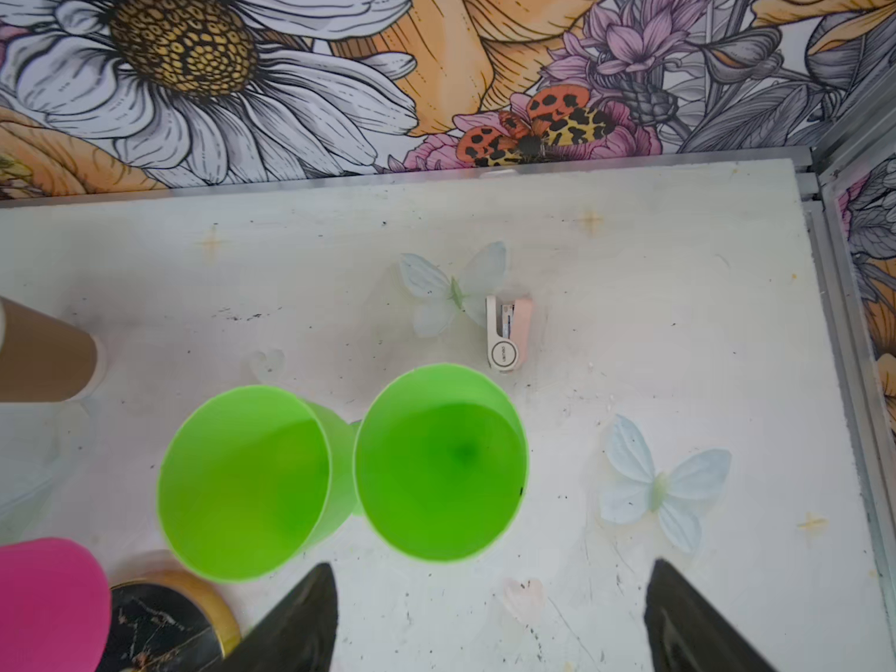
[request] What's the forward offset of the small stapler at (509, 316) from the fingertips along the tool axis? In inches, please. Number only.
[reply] 10.2
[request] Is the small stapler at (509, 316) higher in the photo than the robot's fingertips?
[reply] yes
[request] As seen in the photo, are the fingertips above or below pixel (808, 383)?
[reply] below
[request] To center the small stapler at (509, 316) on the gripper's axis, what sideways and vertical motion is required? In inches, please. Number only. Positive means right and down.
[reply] [0.7, 1.5]
